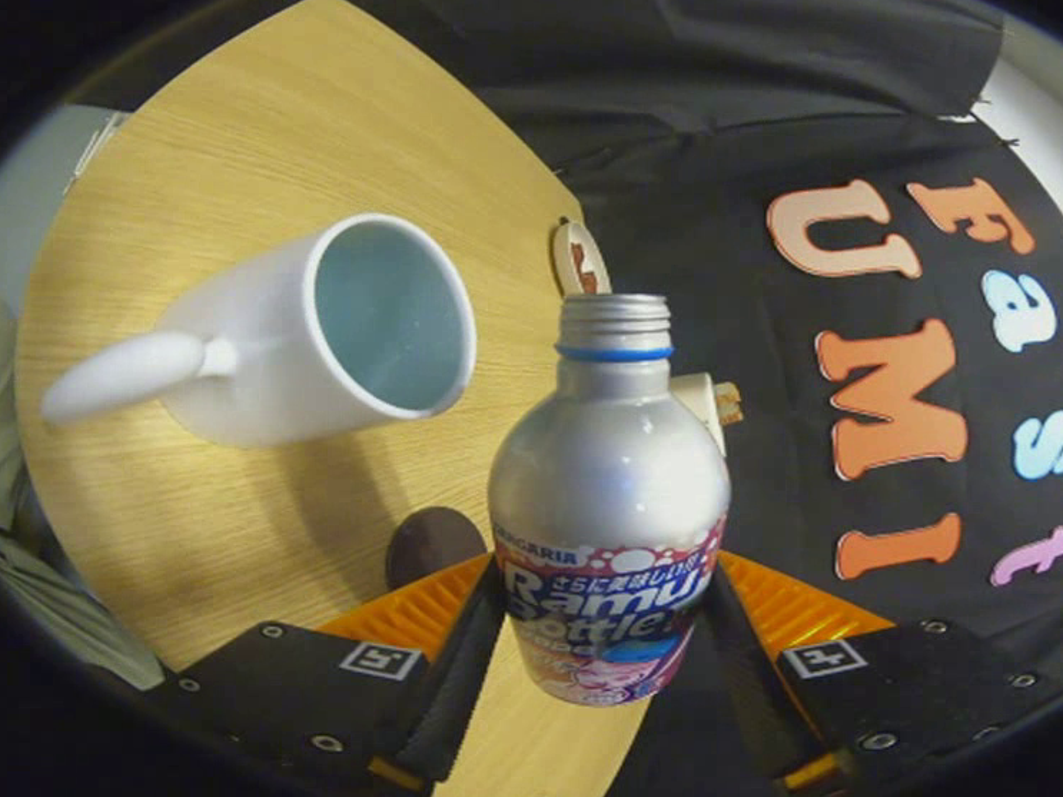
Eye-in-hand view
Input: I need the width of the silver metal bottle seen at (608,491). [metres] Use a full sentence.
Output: The width of the silver metal bottle seen at (608,491) is 0.061 m.
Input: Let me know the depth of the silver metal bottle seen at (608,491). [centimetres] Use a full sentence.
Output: The silver metal bottle seen at (608,491) is at a depth of 9.9 cm.
